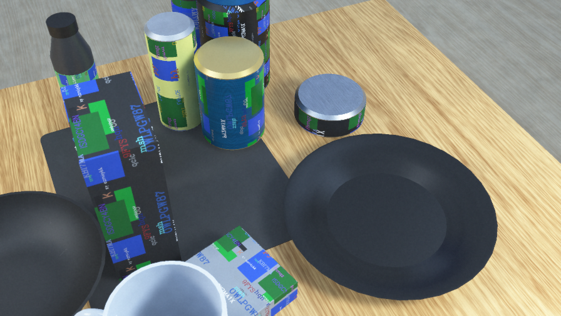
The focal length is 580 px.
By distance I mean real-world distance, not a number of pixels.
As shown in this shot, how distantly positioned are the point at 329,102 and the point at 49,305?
0.364 m

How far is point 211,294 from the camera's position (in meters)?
0.439

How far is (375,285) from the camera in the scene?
531mm

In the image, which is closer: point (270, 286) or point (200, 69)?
point (270, 286)

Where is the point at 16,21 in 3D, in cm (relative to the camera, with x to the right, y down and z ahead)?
(-101.8, -52.8, 225.7)

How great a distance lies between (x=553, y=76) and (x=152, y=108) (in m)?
1.743

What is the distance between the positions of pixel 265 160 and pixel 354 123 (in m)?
0.113

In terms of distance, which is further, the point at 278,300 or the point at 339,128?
the point at 339,128

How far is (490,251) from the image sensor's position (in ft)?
1.812

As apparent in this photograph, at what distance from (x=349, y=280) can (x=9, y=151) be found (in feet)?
1.360

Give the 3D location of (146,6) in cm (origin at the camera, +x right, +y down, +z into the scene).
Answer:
(-53.4, -60.4, 233.7)

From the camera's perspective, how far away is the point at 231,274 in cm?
52.4

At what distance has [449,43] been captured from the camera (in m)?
2.179

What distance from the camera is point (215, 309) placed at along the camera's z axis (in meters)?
0.451

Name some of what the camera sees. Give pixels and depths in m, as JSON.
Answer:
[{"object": "box", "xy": [247, 275], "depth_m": 0.524}, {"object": "can", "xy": [329, 105], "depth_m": 0.676}, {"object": "plate", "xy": [390, 217], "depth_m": 0.601}]

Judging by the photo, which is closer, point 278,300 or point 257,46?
point 278,300

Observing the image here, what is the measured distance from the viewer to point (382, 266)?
1.837ft

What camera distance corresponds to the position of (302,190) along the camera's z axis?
2.005ft
